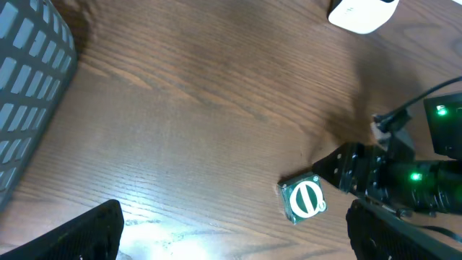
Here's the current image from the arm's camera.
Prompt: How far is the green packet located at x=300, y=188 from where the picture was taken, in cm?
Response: The depth is 36.0 centimetres.

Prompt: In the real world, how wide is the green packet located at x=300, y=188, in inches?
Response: Around 2.5 inches, I'd say.

